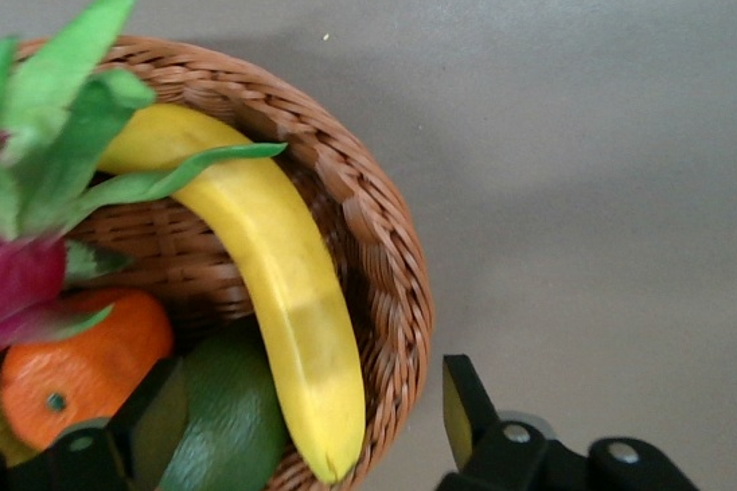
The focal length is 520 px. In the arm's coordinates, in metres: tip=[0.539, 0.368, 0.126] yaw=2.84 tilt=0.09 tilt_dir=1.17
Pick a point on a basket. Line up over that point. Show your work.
Basket: at (379, 249)
Where the gripper would land: (323, 292)
Error right in the picture ≈ 0.025 m
Error up in the picture ≈ 0.018 m
Picture right, in the arm's axes = (cos(yaw), sin(yaw)) = (cos(2.84), sin(2.84)) = (-0.955, 0.297)
Picture up, in the arm's axes = (-sin(yaw), cos(yaw)) = (-0.297, -0.955)
Move = error right × picture right + error up × picture up = 0.025 × (-0.955, 0.297) + 0.018 × (-0.297, -0.955) = (-0.029, -0.010) m
New position = tip + move = (0.539, 0.368) + (-0.029, -0.010) = (0.510, 0.358) m
Length of the move = √((-0.029)² + (-0.010)²) = 0.031 m
Lined up before moving (within 0.02 m)? 0.031 ≥ 0.02, so no
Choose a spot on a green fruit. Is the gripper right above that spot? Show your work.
Green fruit: at (229, 431)
Where the gripper would land: (323, 292)
Error right in the picture ≈ -0.042 m
Error up in the picture ≈ -0.057 m
Picture right, in the arm's axes = (cos(yaw), sin(yaw)) = (cos(2.84), sin(2.84)) = (-0.955, 0.297)
Picture up, in the arm's axes = (-sin(yaw), cos(yaw)) = (-0.297, -0.955)
Move = error right × picture right + error up × picture up = -0.042 × (-0.955, 0.297) + (-0.057) × (-0.297, -0.955) = (0.057, 0.042) m
New position = tip + move = (0.539, 0.368) + (0.057, 0.042) = (0.596, 0.410) m
Length of the move = √(0.057² + 0.042²) = 0.071 m
Lined up (within 0.02 m)? 0.071 ≥ 0.02, so no
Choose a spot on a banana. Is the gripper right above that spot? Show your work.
Banana: at (281, 277)
Where the gripper would land: (323, 292)
Error right in the picture ≈ -0.017 m
Error up in the picture ≈ 0.008 m
Picture right, in the arm's axes = (cos(yaw), sin(yaw)) = (cos(2.84), sin(2.84)) = (-0.955, 0.297)
Picture up, in the arm's axes = (-sin(yaw), cos(yaw)) = (-0.297, -0.955)
Move = error right × picture right + error up × picture up = -0.017 × (-0.955, 0.297) + 0.008 × (-0.297, -0.955) = (0.014, -0.013) m
New position = tip + move = (0.539, 0.368) + (0.014, -0.013) = (0.553, 0.355) m
Length of the move = √(0.014² + (-0.013)²) = 0.019 m
Lined up (within 0.02 m)? 0.019 < 0.02, so yes
